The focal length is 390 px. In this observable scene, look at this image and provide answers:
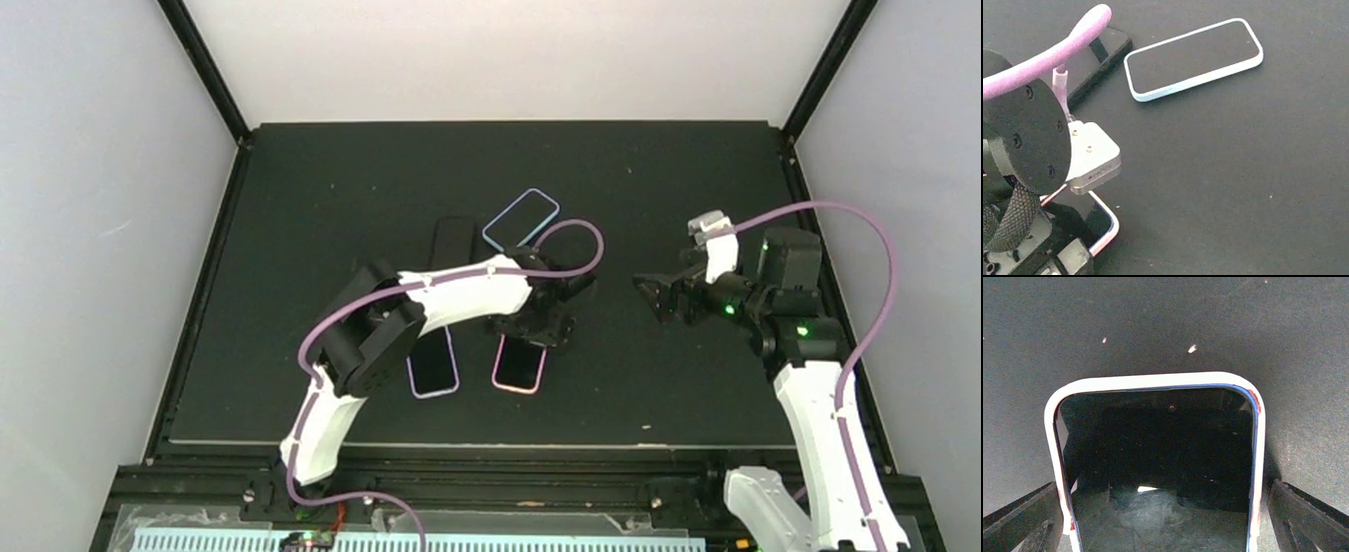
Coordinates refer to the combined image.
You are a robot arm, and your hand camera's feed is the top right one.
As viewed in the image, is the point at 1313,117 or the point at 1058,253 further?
the point at 1313,117

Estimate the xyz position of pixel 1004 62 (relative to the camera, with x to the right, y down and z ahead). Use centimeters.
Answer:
(-6.7, -3.1, 15.8)

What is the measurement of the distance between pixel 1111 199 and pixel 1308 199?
6.98 inches

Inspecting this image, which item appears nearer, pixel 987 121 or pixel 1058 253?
pixel 987 121

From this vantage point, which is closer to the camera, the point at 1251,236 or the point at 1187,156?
the point at 1251,236

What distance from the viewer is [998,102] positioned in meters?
0.148

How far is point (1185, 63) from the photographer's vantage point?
0.434 metres

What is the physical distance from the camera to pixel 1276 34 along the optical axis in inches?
17.46

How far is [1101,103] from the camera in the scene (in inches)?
17.45

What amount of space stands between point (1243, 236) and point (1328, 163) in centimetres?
10.1

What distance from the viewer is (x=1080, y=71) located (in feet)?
1.516

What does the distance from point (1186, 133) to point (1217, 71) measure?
8.0 cm

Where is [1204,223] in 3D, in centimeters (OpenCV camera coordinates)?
(3.4, 7.4, 33.4)

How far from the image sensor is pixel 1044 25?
0.557 metres

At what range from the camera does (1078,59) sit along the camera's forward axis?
477mm

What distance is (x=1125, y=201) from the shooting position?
364mm

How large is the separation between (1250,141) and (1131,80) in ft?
0.499
